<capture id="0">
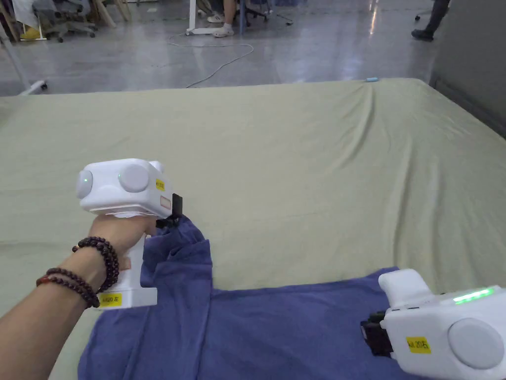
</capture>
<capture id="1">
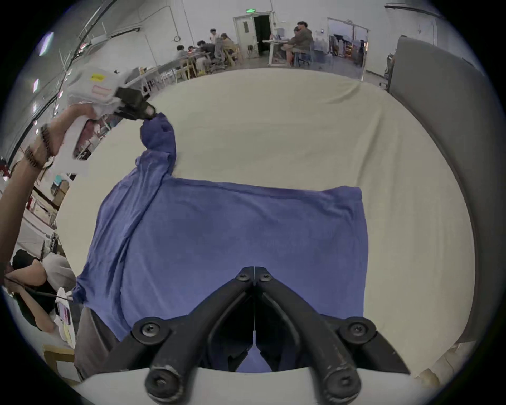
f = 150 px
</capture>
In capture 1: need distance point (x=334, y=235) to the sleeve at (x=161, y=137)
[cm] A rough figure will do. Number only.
39
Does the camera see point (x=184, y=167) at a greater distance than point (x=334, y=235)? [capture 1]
Yep.
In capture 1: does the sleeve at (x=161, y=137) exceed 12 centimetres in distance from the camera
Yep.
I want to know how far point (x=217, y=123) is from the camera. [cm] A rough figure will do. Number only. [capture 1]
39
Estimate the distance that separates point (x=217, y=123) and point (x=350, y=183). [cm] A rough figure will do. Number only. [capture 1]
37
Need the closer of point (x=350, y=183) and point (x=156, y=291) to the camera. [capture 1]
point (x=156, y=291)
